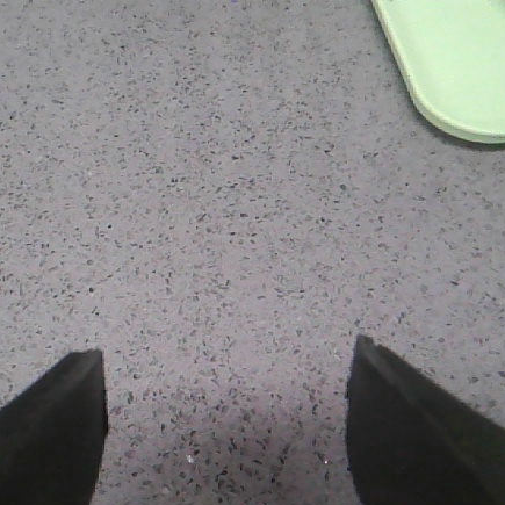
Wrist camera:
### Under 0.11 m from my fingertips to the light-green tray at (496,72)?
No.

